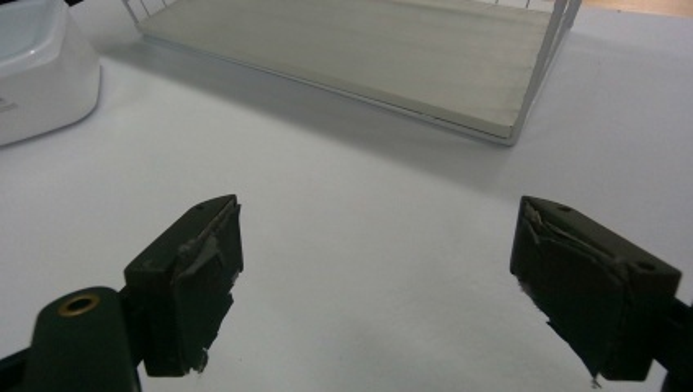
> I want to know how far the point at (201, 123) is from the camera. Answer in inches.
11.0 in
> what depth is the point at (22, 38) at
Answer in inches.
10.4 in
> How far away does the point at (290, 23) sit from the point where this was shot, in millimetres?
333 mm
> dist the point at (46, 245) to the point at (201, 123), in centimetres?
13.0 cm
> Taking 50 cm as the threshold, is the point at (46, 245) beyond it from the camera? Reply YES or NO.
NO
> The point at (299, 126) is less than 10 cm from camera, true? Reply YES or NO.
NO
